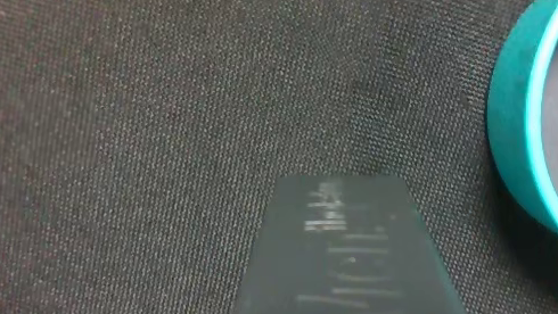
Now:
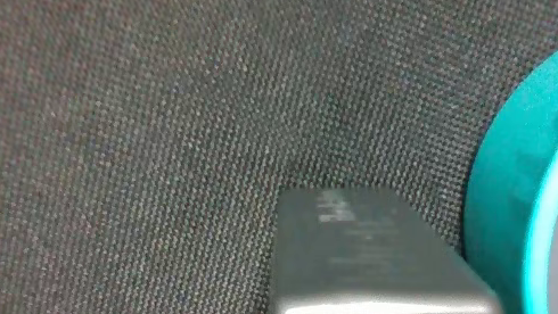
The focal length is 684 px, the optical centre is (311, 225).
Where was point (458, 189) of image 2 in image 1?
[481, 96]
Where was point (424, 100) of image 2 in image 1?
[453, 29]
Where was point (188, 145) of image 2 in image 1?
[280, 71]
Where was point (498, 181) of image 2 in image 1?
[507, 75]
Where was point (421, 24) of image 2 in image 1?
out of view
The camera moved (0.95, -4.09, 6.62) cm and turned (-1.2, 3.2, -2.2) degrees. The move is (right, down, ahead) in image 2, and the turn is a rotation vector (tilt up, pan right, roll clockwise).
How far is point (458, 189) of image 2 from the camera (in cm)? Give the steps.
In image 1: (481, 96)
Lens distortion: small
With the camera's turn undone = (481, 96) rotated by (1.2, -3.2, 2.2) degrees = (447, 89)
Shift in y = 89 − 189 = -100 px
Pixels from centre = 89 − 225 = -136 px
Depth = (focal length × move down − pixels from centre × move ahead) / shift = (684 × (-4.09) − (-136) × 6.62) / (-100) = (-2797.56 − (-900.32)) / (-100) = -1897.24 / (-100) = 19.0 cm
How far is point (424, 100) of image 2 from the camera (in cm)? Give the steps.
In image 1: (453, 29)
Lens distortion: small
With the camera's turn undone = (453, 29) rotated by (1.2, -3.2, 2.2) degrees = (422, 20)
Shift in y = 20 − 100 = -80 px
Pixels from centre = 20 − 225 = -205 px
Depth = (focal length × move down − pixels from centre × move ahead) / shift = (684 × (-4.09) − (-205) × 6.62) / (-80) = (-2797.56 − (-1357.1)) / (-80) = -1440.46 / (-80) = 18.0 cm
